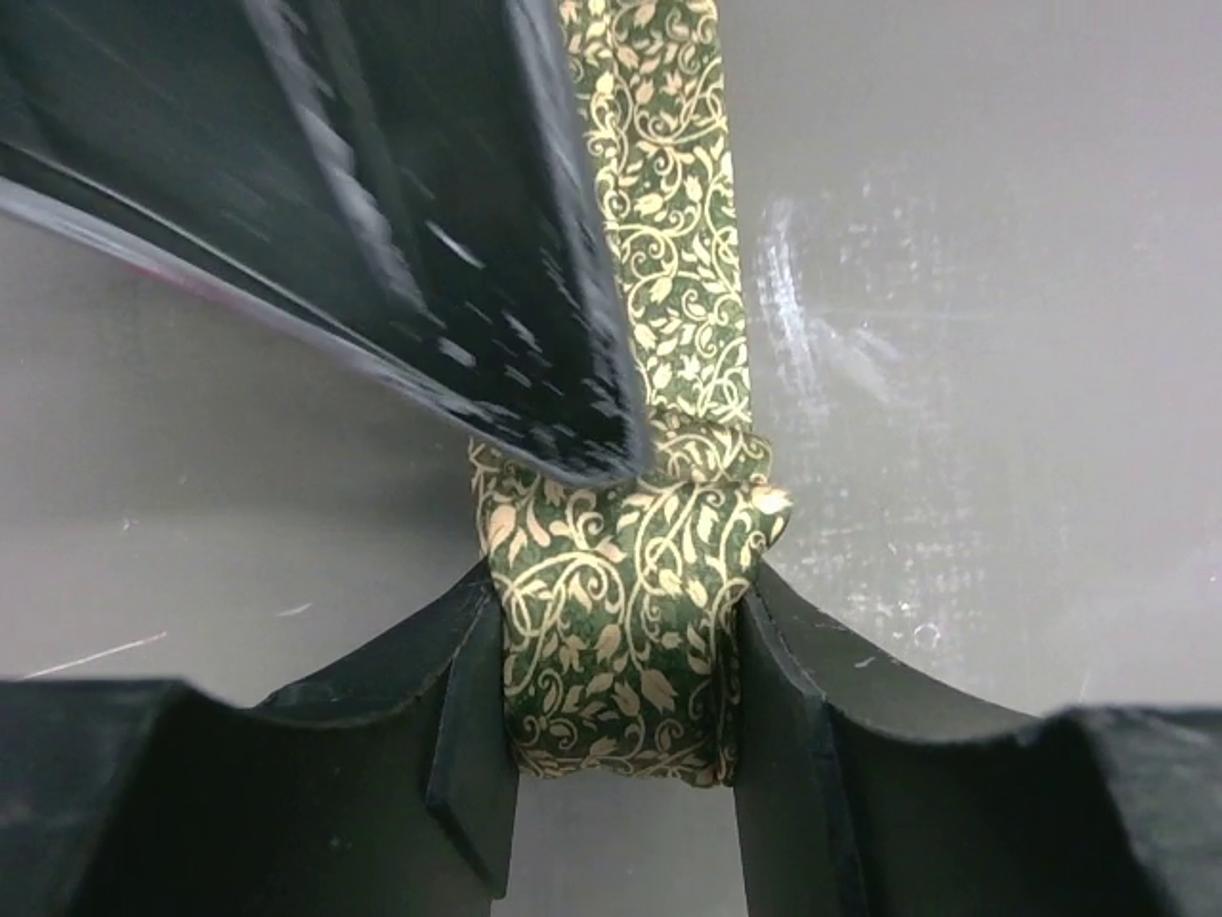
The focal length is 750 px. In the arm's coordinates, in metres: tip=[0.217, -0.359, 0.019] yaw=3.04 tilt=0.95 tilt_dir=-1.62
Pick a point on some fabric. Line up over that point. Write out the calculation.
Fabric: at (621, 581)
Going straight down, the gripper lands at: (628, 553)
Gap right in the picture ≈ 0.002 m
Gap up in the picture ≈ -0.002 m
Picture right, in the arm's axes = (cos(yaw), sin(yaw)) = (cos(3.04), sin(3.04)) = (-0.995, 0.101)
Picture up, in the arm's axes = (-sin(yaw), cos(yaw)) = (-0.101, -0.995)
Move = gap right * picture right + gap up * picture up = 0.002 * (-0.995, 0.101) + (-0.002) * (-0.101, -0.995) = (-0.002, 0.002) m
Target = tip + move = (0.217, -0.359) + (-0.002, 0.002) = (0.215, -0.357) m
Distance to move = sqrt((-0.002)^2 + 0.002^2) = 0.003 m
Lined up already (within 0.02 m)? 0.003 < 0.02, so yes
